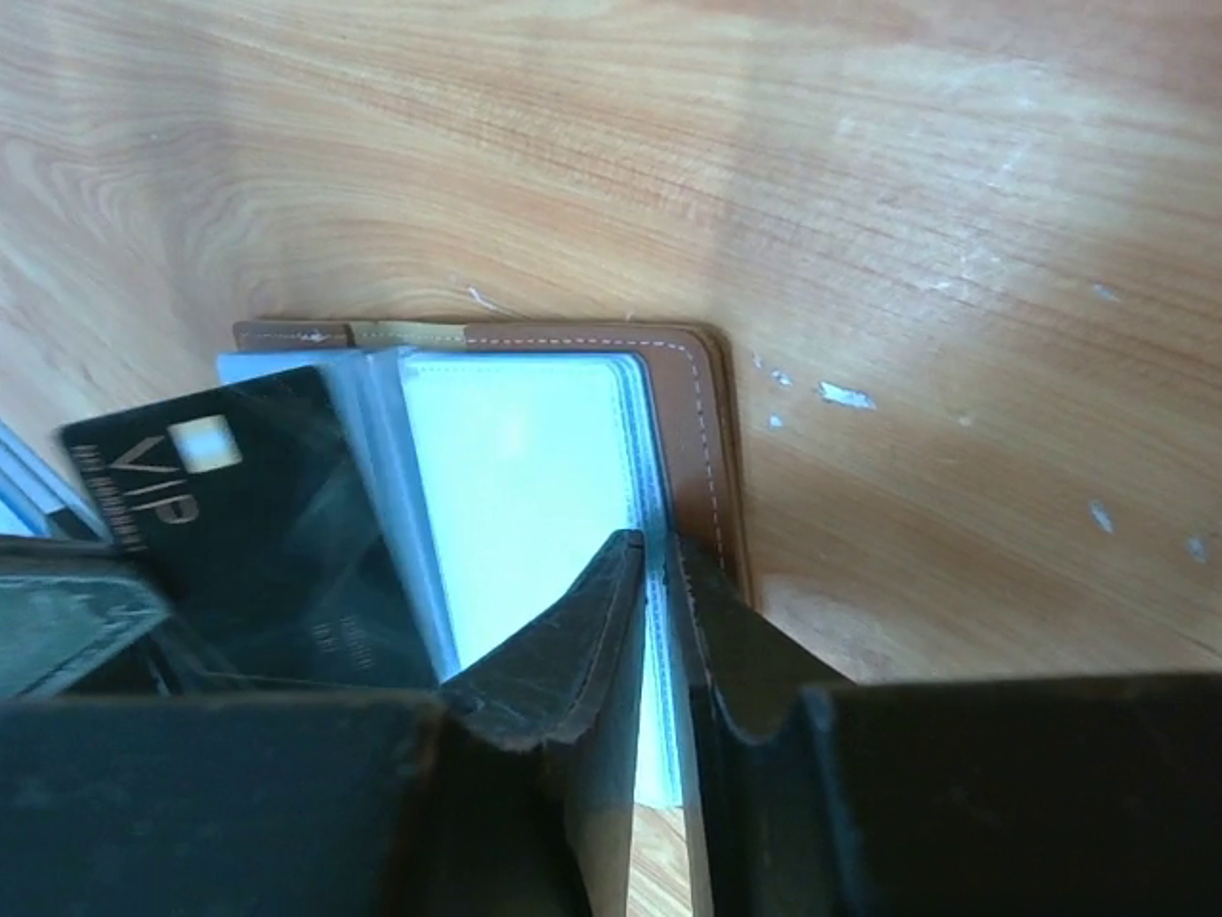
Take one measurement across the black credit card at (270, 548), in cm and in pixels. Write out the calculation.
Actual size ≈ 4.7 cm
Opposite edges: (166, 588), (373, 510)
Size in the image = √((373 − 166)² + (588 − 510)²) = 221 px
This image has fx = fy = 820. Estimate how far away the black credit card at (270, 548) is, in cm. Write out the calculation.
Depth = focal length × actual size ÷ size in the image = 820 × 4.7 ÷ 221 = 17.4 cm
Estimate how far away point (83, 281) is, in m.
0.288
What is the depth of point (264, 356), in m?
0.198
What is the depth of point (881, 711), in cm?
3.4
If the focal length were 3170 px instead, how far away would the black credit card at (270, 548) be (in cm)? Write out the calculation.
Depth = focal length × actual size ÷ size in the image = 3170 × 4.7 ÷ 221 = 67.4 cm
